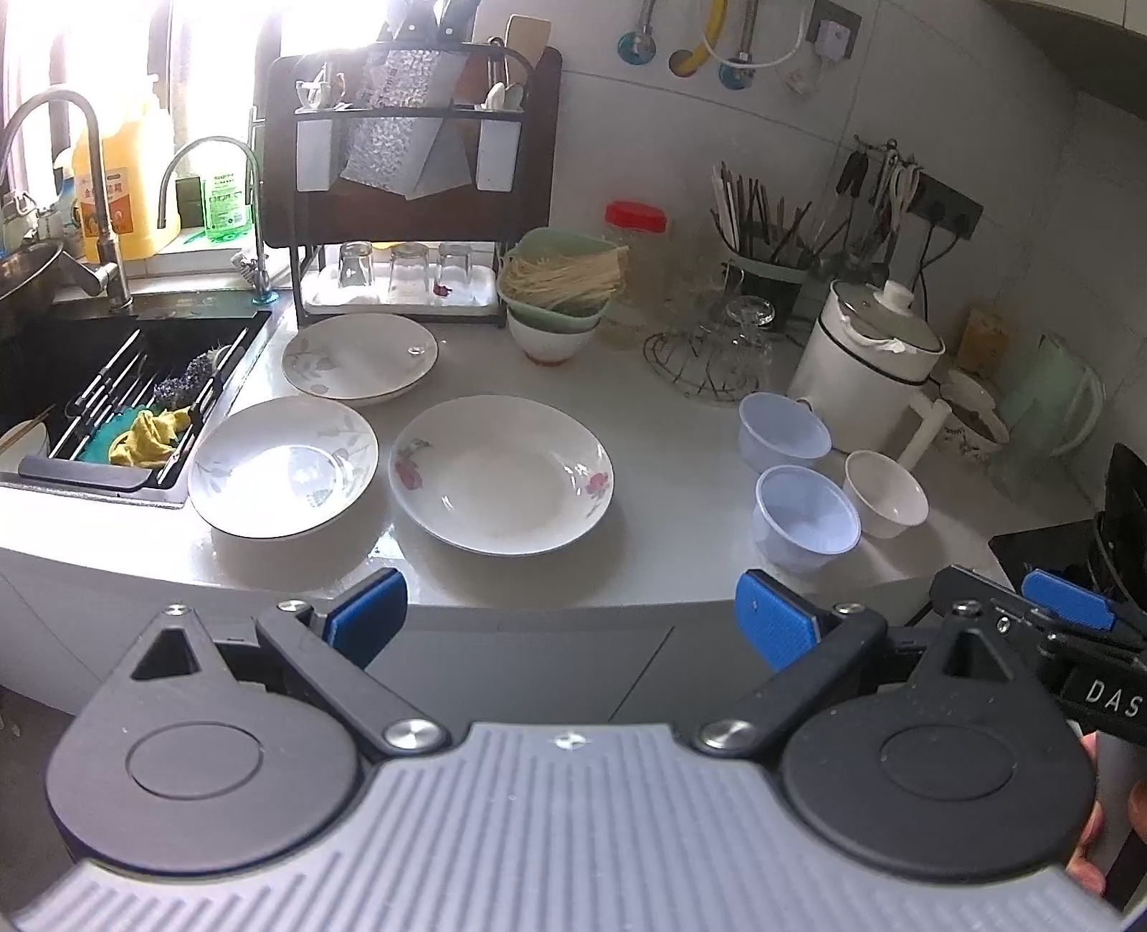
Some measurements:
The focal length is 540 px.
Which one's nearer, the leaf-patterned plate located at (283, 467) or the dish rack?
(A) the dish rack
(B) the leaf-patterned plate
B
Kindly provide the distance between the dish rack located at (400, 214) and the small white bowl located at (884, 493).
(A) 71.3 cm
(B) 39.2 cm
A
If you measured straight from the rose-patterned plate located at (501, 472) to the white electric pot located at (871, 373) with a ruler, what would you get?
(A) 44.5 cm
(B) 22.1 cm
A
